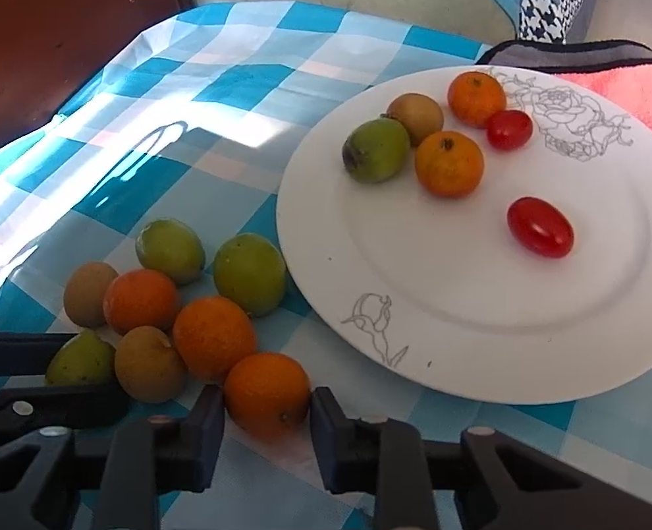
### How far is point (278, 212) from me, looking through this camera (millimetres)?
217 millimetres.

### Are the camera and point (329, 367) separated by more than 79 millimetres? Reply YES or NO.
YES.

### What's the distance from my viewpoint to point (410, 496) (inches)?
2.7 inches.

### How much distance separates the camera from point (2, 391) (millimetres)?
132 millimetres.

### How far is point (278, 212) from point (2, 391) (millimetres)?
136 millimetres.

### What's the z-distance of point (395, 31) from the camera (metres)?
0.338 metres.

